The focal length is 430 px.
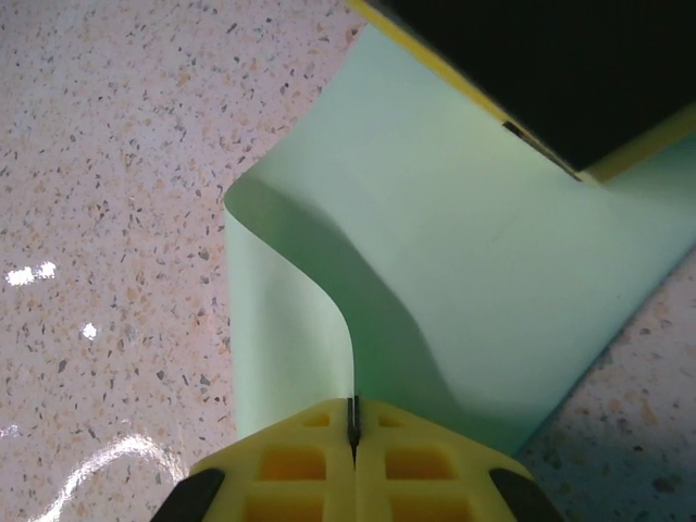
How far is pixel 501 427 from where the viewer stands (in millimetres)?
89

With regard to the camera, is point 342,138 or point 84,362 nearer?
point 342,138

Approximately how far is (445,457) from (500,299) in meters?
0.04

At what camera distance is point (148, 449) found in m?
0.13

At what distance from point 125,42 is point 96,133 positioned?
3.8cm

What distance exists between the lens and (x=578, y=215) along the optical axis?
0.09m

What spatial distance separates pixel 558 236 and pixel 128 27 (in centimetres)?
17.6

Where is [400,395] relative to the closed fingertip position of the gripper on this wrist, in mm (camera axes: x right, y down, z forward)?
(10, -5, 4)

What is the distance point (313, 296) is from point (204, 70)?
0.302 ft

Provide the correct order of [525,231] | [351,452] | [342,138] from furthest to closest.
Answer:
1. [342,138]
2. [525,231]
3. [351,452]

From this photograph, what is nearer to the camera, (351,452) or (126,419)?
(351,452)

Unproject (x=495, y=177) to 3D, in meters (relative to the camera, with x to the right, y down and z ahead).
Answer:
(0.033, -0.020, 0.097)

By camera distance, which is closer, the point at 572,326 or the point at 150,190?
the point at 572,326

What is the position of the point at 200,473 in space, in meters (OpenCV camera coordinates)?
(-0.022, 0.031, 0.062)

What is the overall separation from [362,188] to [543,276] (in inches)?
1.90

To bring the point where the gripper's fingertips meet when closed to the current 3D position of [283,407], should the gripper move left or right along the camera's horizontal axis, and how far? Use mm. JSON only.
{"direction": "left", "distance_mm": 18}

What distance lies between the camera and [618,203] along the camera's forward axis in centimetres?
8.6

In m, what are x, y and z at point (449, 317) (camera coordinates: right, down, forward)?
(0.023, 0.012, 0.096)

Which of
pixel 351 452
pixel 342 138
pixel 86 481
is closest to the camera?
pixel 351 452

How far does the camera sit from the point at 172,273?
0.445 feet

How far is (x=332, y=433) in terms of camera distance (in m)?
0.07

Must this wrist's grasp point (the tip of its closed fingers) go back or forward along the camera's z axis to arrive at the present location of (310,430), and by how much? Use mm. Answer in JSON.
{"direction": "back", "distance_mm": 17}

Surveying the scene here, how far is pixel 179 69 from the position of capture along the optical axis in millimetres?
150

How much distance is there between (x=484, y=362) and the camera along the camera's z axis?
0.301 ft

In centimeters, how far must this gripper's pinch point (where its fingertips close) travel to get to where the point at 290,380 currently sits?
2.2

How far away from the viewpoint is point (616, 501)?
0.08 metres

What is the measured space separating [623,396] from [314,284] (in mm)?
71
